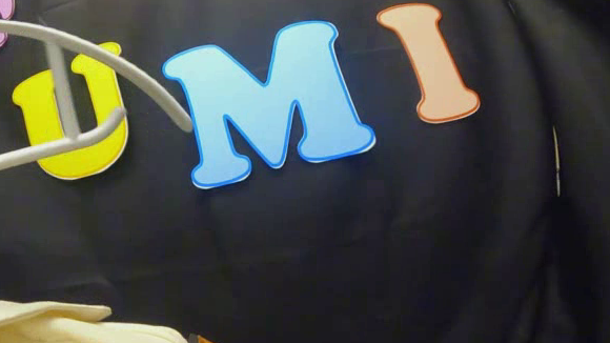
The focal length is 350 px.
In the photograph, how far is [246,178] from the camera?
62.4 centimetres

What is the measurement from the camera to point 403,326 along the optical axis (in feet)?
2.42

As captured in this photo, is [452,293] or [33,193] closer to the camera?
[33,193]

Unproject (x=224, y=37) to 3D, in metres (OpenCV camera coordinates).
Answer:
(-0.139, -0.306, 0.609)

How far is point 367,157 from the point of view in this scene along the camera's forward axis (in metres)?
0.66

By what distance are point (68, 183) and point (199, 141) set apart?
0.30 meters

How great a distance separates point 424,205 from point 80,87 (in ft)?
2.59

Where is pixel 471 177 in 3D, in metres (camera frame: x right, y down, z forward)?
(0.397, 0.006, 0.713)

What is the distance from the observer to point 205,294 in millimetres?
623

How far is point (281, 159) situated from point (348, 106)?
0.18 metres

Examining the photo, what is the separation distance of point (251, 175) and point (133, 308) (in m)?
0.42

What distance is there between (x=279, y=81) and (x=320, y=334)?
61.3 centimetres

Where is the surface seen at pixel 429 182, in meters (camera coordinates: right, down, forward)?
(0.275, 0.021, 0.695)

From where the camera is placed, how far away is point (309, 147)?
636 millimetres

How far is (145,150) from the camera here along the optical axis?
23.33 inches

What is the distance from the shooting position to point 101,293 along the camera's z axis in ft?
1.89

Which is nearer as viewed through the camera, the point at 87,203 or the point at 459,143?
the point at 87,203

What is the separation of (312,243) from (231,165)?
23.6cm

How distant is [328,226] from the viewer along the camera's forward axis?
0.66 meters

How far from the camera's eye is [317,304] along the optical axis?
2.212 feet
